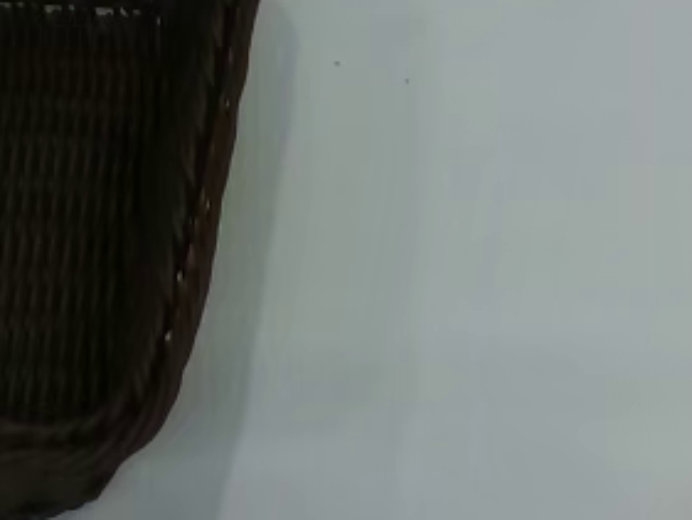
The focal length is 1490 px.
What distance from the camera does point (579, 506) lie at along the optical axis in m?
0.523

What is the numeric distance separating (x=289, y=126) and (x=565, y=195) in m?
0.117

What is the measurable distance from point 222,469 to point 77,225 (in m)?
0.125

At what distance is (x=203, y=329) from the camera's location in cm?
56.5

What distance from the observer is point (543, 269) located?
58.3 cm

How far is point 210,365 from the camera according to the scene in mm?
556

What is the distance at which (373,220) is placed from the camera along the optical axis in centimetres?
59.6

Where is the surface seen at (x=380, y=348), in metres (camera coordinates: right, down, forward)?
(0.013, 0.033, 0.561)

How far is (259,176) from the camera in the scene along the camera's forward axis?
610mm

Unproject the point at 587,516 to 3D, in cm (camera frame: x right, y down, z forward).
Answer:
(8.3, 8.9, 52.1)

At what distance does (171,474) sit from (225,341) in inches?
2.32

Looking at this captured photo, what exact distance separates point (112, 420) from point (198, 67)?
14.5 cm

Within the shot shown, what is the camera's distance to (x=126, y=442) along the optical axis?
45.1 cm

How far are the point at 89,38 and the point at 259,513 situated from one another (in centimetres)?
24.5

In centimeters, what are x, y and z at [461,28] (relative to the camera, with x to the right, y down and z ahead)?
(5.0, -10.1, 66.0)

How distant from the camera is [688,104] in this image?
634mm

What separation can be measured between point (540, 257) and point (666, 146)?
0.079 meters

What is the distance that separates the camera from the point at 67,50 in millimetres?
650
